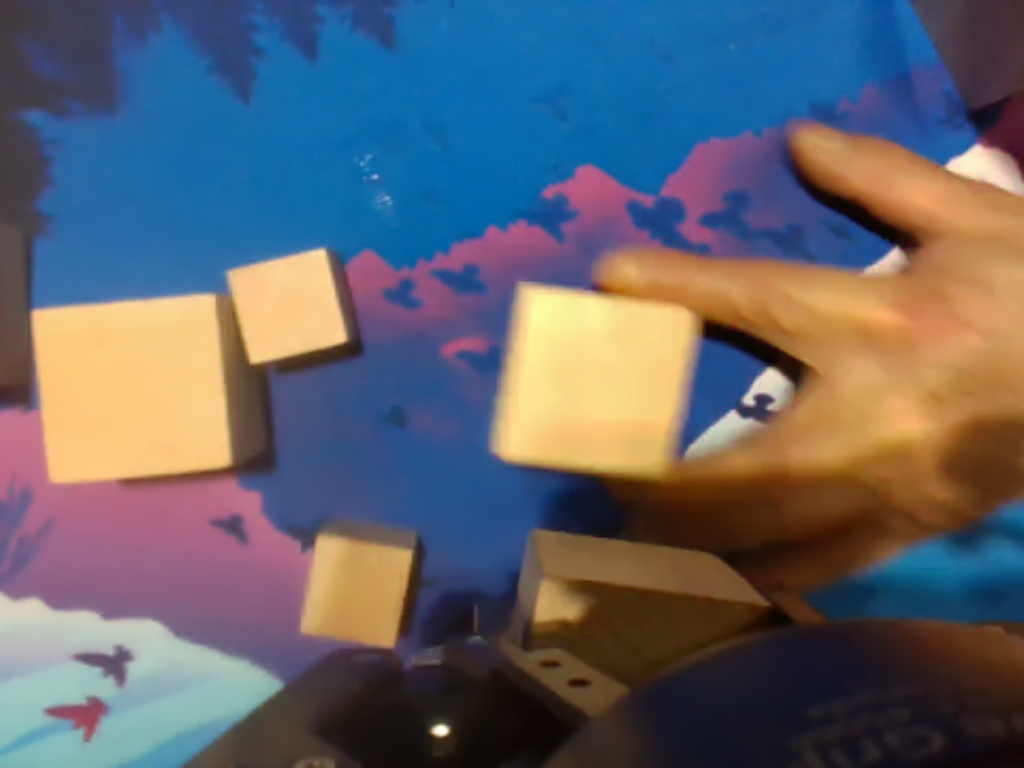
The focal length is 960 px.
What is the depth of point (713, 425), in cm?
31.6
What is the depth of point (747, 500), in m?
0.264
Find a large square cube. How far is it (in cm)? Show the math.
Location: (598, 363)
Edge pixels: (580, 472), (609, 297)
Apparent span = √((609 − 580)² + (472 − 297)²) = 177 px
Physical span ≈ 4.9 cm
Distance from the camera = focal length × physical span ÷ apparent span = 960 × 4.9 ÷ 177 = 26.6 cm
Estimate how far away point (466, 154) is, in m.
0.310
